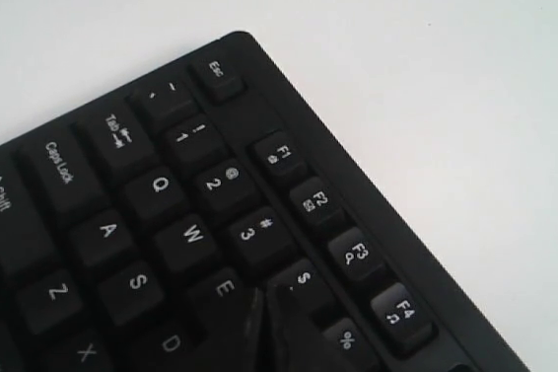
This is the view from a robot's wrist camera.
In 3D, how far are the fingertips from the keyboard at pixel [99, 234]? In inches, please.
2.2
